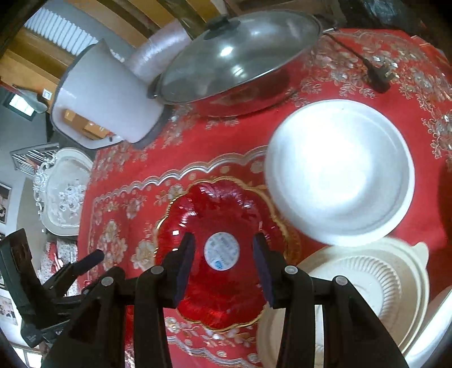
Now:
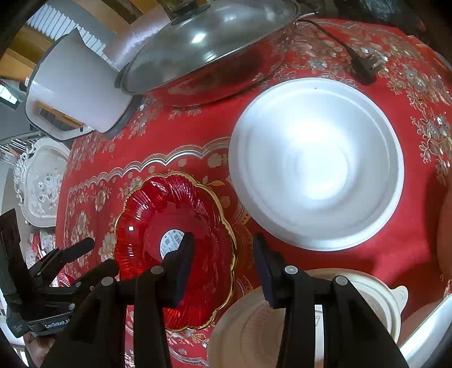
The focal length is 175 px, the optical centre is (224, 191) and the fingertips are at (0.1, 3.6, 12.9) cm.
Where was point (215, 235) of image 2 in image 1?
[268, 234]
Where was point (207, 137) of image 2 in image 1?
[247, 146]
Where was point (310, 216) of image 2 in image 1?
[335, 219]
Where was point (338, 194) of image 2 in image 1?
[358, 199]
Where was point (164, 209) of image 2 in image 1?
[211, 212]
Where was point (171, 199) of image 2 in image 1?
[219, 203]
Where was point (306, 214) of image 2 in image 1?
[332, 217]
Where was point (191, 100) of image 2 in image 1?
[230, 111]
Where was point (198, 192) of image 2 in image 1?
[249, 195]
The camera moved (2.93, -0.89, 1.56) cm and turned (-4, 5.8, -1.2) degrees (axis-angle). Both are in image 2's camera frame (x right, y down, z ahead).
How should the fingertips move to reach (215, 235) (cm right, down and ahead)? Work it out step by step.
Match in image 1: (268, 234)
Lens distortion: too large to triangulate
Estimated depth ~ 13.8 cm
Right of the camera = (x - centre x) * depth / focal length = (215 - 224) * 13.8 / 175 = -0.7 cm
Down from the camera = (y - centre y) * depth / focal length = (235 - 191) * 13.8 / 175 = 3.5 cm
From the fingertips = (right, down, depth) - fingertips = (-0.7, 3.5, 13.8) - (0.1, 3.6, 12.9) = (-0.8, -0.1, 0.9) cm
Is that point where the fingertips would close? maybe
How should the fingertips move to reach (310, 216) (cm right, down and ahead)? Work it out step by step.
Match in image 1: (335, 219)
Lens distortion: too large to triangulate
Estimated depth ~ 11.8 cm
Right of the camera ~ 6.4 cm
Down from the camera ~ 1.8 cm
From the fingertips = (right, down, depth) - fingertips = (6.4, 1.8, 11.8) - (0.1, 3.6, 12.9) = (6.3, -1.8, -1.1) cm
Is that point where the fingertips would close? no
